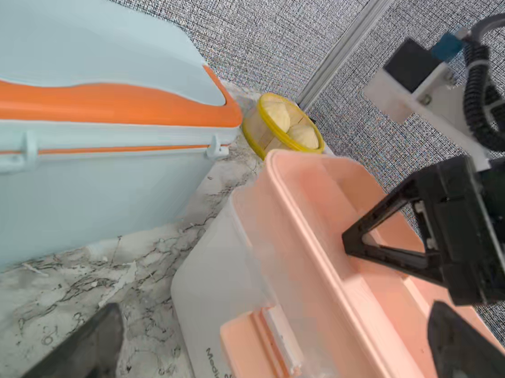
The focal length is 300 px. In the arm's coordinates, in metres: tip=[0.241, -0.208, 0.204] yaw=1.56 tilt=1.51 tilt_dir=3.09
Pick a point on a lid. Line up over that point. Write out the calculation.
Lid: pixel (12, 54)
Going straight down, the gripper lands at: (200, 377)
Offset right in the picture ≈ -0.140 m
Offset up in the picture ≈ 0.107 m
Picture right, in the arm's axes = (cos(yaw), sin(yaw)) = (cos(1.56), sin(1.56)) = (0.011, 1.000)
Picture up, in the arm's axes = (-sin(yaw), cos(yaw)) = (-1.000, 0.011)
Move = offset right × picture right + offset up × picture up = -0.140 × (0.011, 1.000) + 0.107 × (-1.000, 0.011) = (-0.109, -0.139) m
Target = tip + move = (0.241, -0.208) + (-0.109, -0.139) = (0.132, -0.347) m
Length of the move = √((-0.109)² + (-0.139)²) = 0.177 m
Lined up to begin with (within 0.02 m)? 0.177 ≥ 0.02, so no
